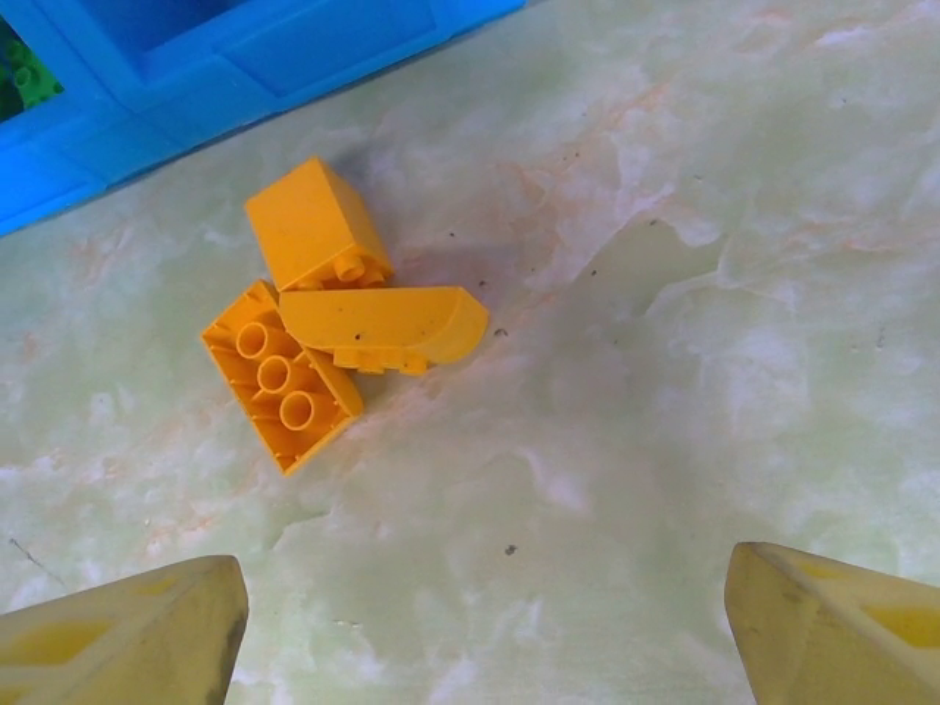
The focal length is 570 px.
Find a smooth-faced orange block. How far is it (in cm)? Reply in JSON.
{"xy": [312, 221], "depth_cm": 19.1}
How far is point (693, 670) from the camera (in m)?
0.164
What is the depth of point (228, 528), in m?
0.216
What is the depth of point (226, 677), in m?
0.089
